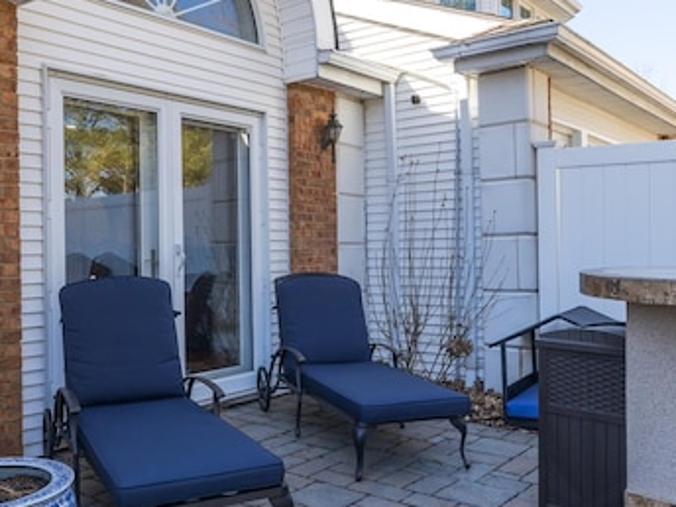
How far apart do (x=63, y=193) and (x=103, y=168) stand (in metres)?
0.40

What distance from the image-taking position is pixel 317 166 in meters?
6.23

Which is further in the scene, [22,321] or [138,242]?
[138,242]

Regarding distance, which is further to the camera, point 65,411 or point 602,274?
point 65,411

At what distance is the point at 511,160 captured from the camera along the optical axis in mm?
5587

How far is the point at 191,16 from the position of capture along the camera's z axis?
17.2 feet

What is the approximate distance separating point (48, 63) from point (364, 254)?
3659mm

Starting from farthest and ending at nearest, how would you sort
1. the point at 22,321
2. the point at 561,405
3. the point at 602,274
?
the point at 22,321 > the point at 561,405 > the point at 602,274

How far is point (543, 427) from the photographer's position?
343cm

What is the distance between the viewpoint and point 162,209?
490cm

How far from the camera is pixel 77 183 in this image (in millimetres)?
4436

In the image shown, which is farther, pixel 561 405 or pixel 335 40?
pixel 335 40

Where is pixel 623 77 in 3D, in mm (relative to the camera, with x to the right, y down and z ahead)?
(2637, -1628, 6445)

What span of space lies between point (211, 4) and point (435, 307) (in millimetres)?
3395

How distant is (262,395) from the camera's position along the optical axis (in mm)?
5467

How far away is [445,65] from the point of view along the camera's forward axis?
21.0ft

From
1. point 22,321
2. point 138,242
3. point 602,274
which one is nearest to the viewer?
point 602,274

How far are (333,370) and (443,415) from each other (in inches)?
38.5

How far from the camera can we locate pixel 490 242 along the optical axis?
5740 mm

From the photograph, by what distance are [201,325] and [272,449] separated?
1.25 metres

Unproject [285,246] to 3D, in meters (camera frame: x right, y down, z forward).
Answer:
(-0.46, -0.06, 5.94)

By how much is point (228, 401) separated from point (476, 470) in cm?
218

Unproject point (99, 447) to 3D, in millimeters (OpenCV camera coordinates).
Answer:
(-1103, 894, 3075)
